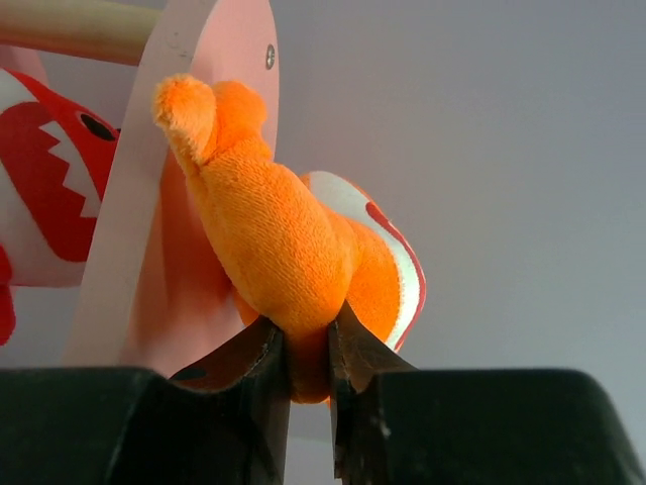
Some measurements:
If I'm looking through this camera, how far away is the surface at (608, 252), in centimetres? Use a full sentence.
Measured from the camera, the surface at (608, 252) is 35.8 centimetres away.
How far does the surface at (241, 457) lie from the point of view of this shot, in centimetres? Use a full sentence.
The camera sees the surface at (241, 457) at a depth of 7.3 centimetres.
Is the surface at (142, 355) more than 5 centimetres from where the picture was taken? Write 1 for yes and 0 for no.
1
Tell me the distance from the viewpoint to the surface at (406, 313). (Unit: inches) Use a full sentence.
The z-distance from the camera to the surface at (406, 313) is 6.7 inches.
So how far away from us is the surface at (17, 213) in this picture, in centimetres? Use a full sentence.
The range from the camera to the surface at (17, 213) is 17.0 centimetres.
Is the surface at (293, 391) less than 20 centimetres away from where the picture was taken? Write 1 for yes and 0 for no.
1
